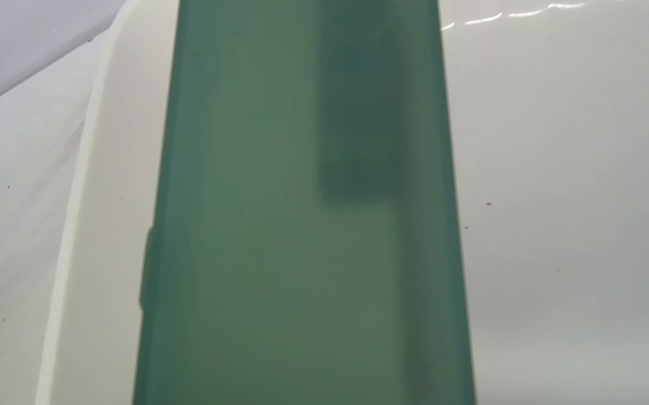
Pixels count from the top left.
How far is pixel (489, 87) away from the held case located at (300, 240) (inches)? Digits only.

6.2

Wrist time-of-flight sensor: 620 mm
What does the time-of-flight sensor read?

620 mm

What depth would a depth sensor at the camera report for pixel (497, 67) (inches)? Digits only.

8.3

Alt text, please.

Green rectangular object, whitish background

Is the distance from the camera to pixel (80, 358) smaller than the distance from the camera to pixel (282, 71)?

No

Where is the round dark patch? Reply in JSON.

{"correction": "the dark patch is rectangular, not round", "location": "upper right part of the object in the middle"}

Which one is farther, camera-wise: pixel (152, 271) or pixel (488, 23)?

pixel (488, 23)

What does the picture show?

A green, cloudy-looking rectangular object with a darker patch at its upper right fills the middle of the view, in front of whitish surfaces.

